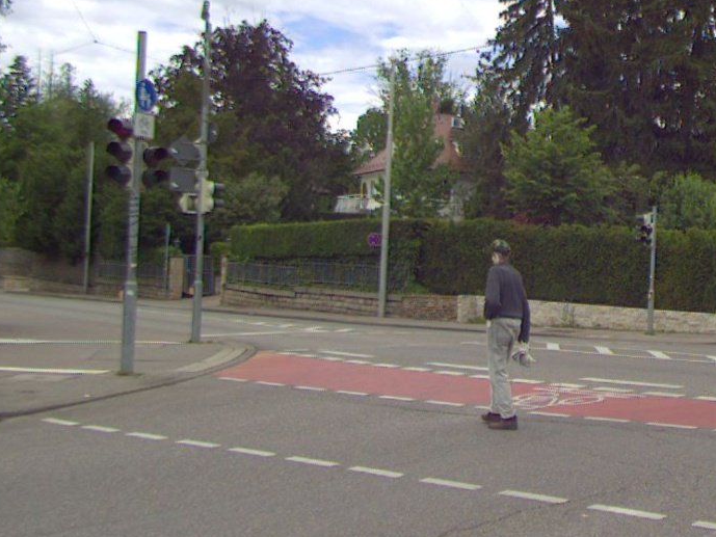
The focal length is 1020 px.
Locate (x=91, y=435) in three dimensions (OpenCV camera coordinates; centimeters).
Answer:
(-219, 136, 927)

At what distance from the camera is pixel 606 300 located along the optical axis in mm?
29363

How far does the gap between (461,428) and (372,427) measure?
2.57 feet

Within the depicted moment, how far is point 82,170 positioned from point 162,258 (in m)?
14.4

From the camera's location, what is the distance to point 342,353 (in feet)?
52.3

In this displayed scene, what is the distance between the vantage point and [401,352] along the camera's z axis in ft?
53.1

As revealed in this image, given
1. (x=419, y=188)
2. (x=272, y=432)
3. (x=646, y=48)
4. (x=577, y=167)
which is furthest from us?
(x=419, y=188)

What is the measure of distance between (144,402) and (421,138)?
49948 millimetres

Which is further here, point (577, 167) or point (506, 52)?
point (506, 52)

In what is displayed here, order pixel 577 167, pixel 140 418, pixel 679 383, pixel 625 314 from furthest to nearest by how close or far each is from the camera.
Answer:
1. pixel 577 167
2. pixel 625 314
3. pixel 679 383
4. pixel 140 418

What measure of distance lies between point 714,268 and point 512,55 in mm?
33323

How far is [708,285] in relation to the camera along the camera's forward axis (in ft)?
90.4

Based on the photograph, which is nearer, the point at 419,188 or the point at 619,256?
the point at 619,256

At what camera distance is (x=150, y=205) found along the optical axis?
54.5 metres

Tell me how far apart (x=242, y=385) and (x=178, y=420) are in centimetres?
228

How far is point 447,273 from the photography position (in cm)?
3402

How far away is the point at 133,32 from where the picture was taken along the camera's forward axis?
13.8m

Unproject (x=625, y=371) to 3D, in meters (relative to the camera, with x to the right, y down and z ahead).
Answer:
(3.51, 1.31, 13.10)

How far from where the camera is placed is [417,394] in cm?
1118

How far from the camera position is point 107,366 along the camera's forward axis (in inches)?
548

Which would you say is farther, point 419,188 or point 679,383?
point 419,188

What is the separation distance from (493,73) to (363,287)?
26.8m

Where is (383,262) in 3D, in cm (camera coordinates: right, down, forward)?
(96, -21, 3574)
